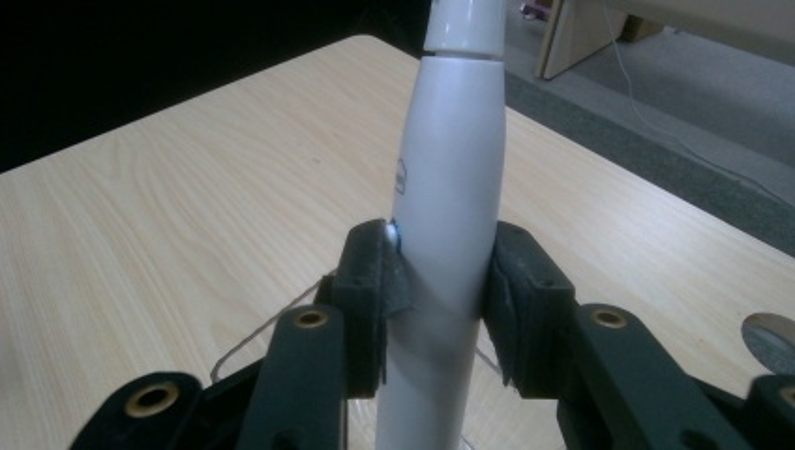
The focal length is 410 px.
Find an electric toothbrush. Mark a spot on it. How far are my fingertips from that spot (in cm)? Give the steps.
Where the fingertips would meet: at (429, 248), depth ≈ 11.2 cm
Electric toothbrush: at (450, 188), depth ≈ 8.3 cm
Ahead = object depth - fingertip depth = 8.3 - 11.2 = -2.9 cm
Right of the fingertips ≈ 0.2 cm
Down from the fingertips ≈ -1.4 cm
Total distance = √(ahead² + right² + down²) = √((-2.9)² + 0.2² + (-1.4)²) = 3.2 cm
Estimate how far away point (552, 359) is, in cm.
7.4
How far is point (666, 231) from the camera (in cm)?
32.8
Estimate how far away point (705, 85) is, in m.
1.594
